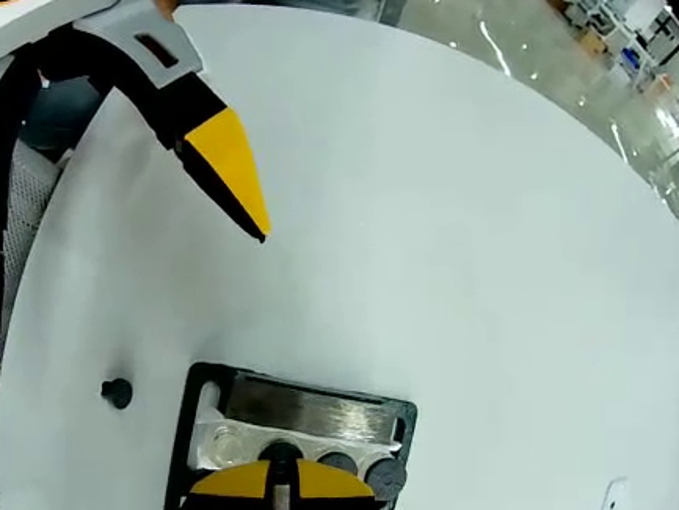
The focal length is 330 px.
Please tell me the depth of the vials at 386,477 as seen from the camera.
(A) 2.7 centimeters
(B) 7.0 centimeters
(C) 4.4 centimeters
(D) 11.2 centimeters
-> (D)
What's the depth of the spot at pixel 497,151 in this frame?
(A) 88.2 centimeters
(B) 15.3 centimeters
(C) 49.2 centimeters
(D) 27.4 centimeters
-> (D)
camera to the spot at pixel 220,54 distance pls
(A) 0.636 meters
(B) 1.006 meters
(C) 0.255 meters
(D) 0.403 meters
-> (C)
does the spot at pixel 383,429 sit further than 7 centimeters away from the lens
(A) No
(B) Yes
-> (B)
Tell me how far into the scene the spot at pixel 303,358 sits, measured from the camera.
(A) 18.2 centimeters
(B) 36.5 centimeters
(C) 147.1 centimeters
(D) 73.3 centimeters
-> (A)
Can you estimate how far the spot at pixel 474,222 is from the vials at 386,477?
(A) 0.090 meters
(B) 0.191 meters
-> (B)
